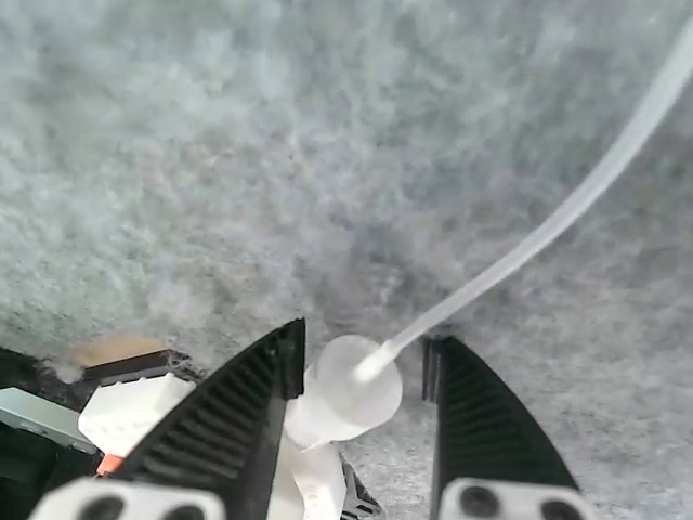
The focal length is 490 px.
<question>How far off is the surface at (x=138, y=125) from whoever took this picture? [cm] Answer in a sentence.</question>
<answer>The depth is 9.4 centimetres.</answer>
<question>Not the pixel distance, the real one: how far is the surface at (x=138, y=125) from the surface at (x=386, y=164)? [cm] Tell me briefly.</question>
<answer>About 4.8 centimetres apart.</answer>
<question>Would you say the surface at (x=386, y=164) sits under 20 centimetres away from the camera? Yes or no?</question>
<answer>yes</answer>
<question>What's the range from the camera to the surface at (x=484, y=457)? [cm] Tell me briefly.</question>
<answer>About 8.8 centimetres.</answer>
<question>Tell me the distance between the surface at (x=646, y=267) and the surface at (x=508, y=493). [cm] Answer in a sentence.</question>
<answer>I get 4.9 centimetres.</answer>
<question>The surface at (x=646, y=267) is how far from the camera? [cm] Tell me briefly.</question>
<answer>Somewhere near 9.2 centimetres.</answer>
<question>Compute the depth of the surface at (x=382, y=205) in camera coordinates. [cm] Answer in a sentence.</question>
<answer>It's about 9.5 centimetres away.</answer>
